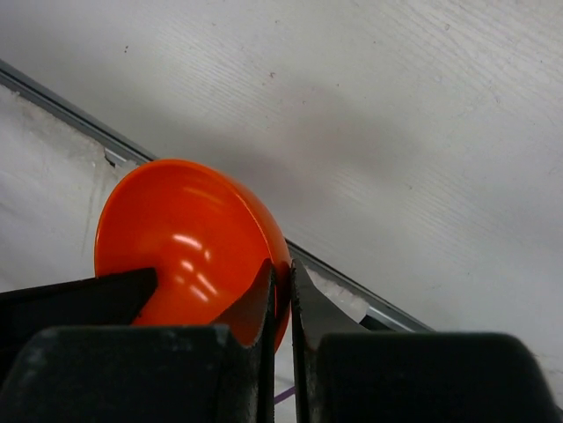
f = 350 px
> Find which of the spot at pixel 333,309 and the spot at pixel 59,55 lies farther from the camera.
the spot at pixel 59,55
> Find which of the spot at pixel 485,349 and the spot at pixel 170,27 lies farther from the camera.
the spot at pixel 170,27
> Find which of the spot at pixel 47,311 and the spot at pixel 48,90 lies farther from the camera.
the spot at pixel 48,90
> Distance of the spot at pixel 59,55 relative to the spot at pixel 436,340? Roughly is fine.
37 cm
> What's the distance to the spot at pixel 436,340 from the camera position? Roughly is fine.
3 cm
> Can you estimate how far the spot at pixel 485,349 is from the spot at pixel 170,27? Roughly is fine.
30 cm
